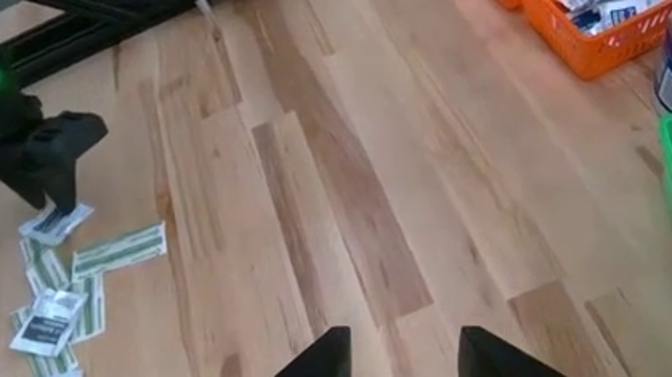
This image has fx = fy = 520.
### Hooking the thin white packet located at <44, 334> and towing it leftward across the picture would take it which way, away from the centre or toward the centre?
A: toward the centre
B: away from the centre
B

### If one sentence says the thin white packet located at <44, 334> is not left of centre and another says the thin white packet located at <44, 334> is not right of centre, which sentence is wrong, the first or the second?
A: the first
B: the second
A

